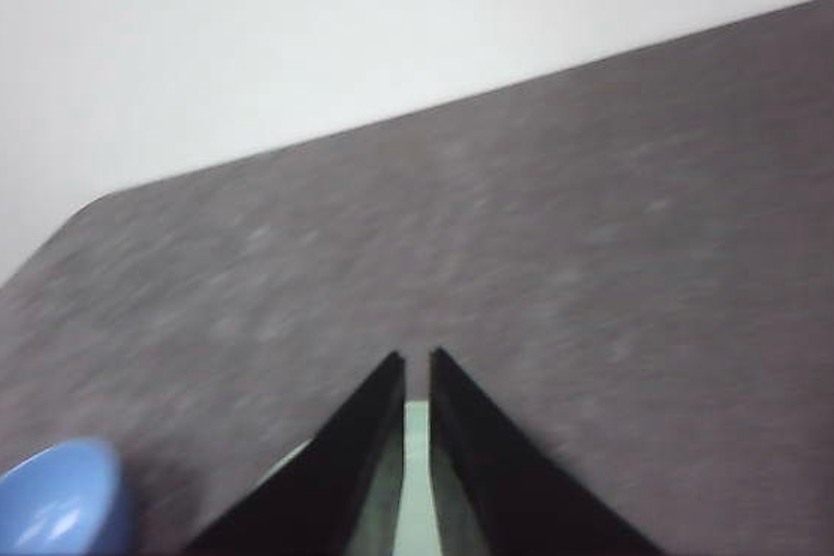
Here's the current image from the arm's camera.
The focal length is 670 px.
In this camera frame, the fingers aim at the blue bowl located at [62, 504] once they move down.
The estimated depth of the blue bowl located at [62, 504] from the camera is 18.0 inches.
The side offset from the fingertips to the blue bowl located at [62, 504] works out to 9.4 inches to the left.
